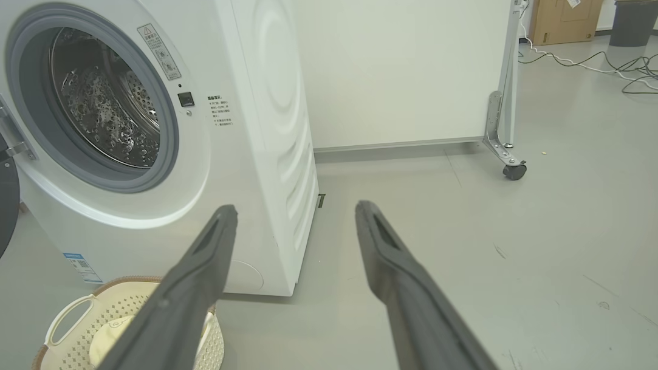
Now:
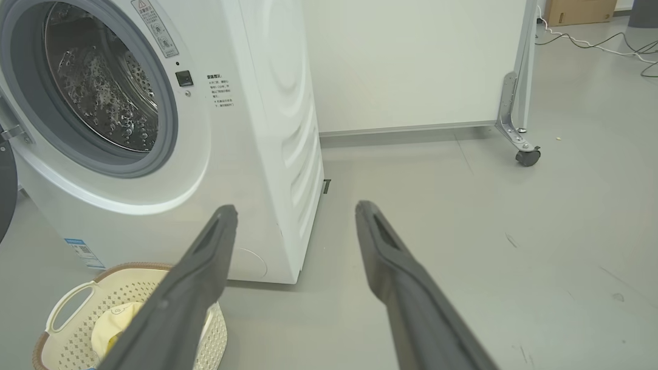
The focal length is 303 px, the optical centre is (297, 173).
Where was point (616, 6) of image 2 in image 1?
[597, 26]
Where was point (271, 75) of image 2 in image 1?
[267, 95]
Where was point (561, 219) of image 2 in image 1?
[547, 230]
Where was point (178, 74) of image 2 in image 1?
[180, 95]
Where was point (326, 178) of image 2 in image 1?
[321, 193]
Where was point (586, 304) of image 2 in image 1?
[572, 312]
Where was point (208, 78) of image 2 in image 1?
[209, 99]
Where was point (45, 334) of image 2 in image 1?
[44, 347]
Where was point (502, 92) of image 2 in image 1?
[488, 109]
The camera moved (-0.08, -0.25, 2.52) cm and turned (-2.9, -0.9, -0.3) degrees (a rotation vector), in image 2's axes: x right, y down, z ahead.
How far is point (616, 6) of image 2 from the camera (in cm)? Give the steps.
In image 1: (597, 26)
Lens distortion: too large to triangulate
Depth ~ 226.8 cm
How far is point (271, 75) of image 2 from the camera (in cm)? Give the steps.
In image 1: (267, 95)
Lens distortion: small
Without the rotation = (267, 95) rotated by (2.9, 0.9, 0.3) degrees = (272, 78)
Shift in y = 78 - 75 = 3 px, too small to triangulate
Depth ~ 50.2 cm
